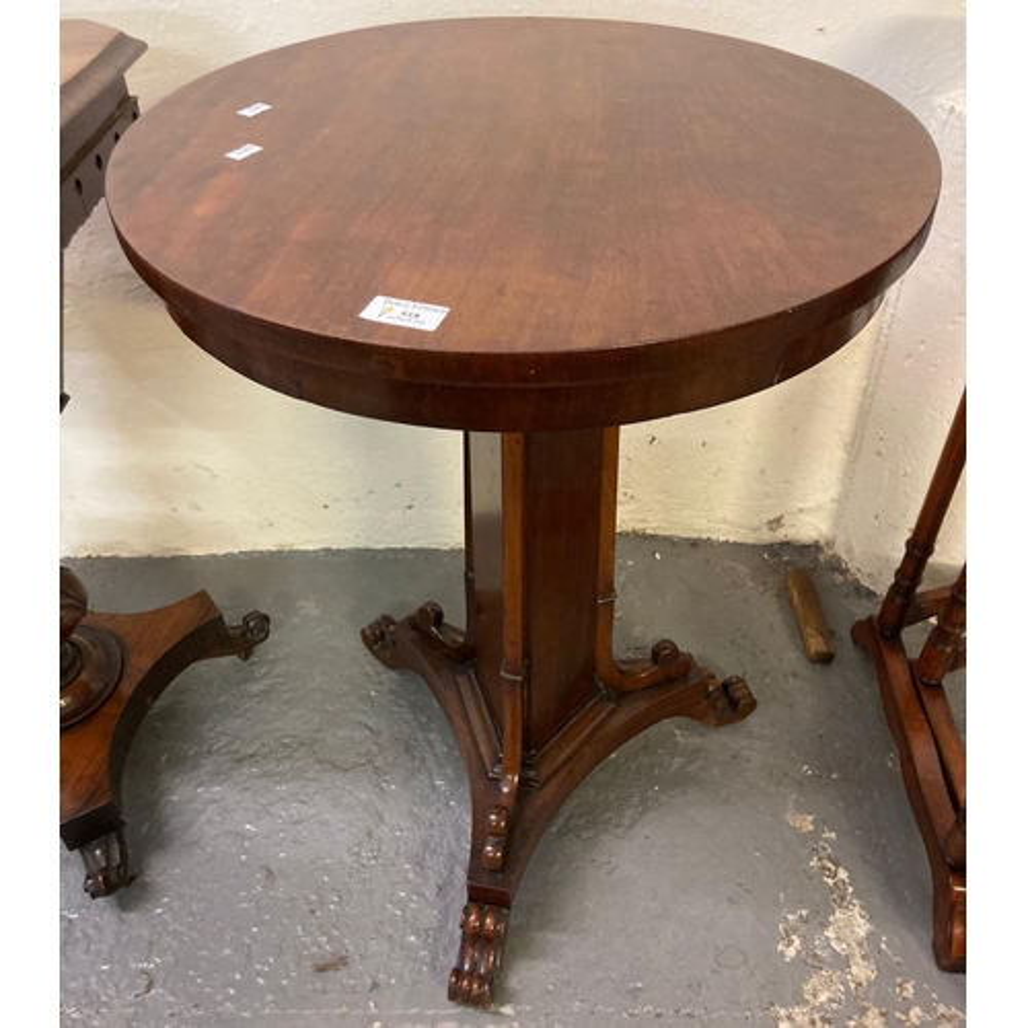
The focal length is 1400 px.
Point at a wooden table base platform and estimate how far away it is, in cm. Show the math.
Position in the image: (539, 665)
Endpoints: (486, 1006), (560, 434)
Apparent span = sqrt((560 - 486)**2 + (1006 - 434)**2) = 577 px
True span ~ 60.8 cm
Distance = focal length * true span / apparent span = 1400 * 60.8 / 577 = 147.5 cm
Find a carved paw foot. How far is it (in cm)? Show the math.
Position in the image: (480, 955)
Endpoints: (469, 1004), (488, 905)
Apparent span = sqrt((488 - 469)**2 + (1004 - 905)**2) = 101 px
True span ~ 10.0 cm
Distance = focal length * true span / apparent span = 1400 * 10.0 / 101 = 138.6 cm
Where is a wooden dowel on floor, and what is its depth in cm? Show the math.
Position in the image: (809, 617)
Endpoints: (796, 568), (825, 663)
Apparent span = sqrt((825 - 796)**2 + (663 - 568)**2) = 99 px
True span ~ 12.5 cm
Distance = focal length * true span / apparent span = 1400 * 12.5 / 99 = 176.8 cm
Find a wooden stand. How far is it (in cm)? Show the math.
Position in the image: (932, 702)
Endpoints: (944, 969), (965, 393)
Apparent span = sqrt((965 - 944)**2 + (969 - 393)**2) = 576 px
True span ~ 63.7 cm
Distance = focal length * true span / apparent span = 1400 * 63.7 / 576 = 154.8 cm
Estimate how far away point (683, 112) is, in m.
1.25
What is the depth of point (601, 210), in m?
1.11
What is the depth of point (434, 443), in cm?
180.6
